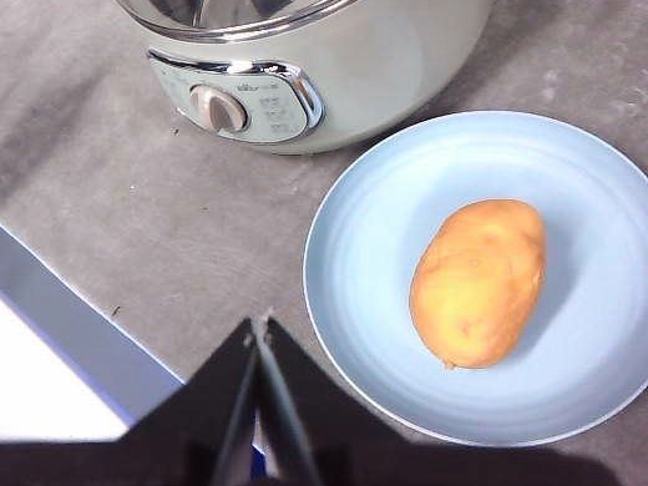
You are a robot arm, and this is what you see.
**A vertical partition drawn in the image halfway between the knob at 219,112 and the potato at 477,281 splits the picture in two. Which part holds the potato at 477,281: left or right?
1. left 2. right**
2. right

**Two claims: the knob at 219,112 is to the left of the potato at 477,281, or the knob at 219,112 is to the right of the potato at 477,281, from the camera's view. Which direction appears in the true claim: right or left?
1. right 2. left**
2. left

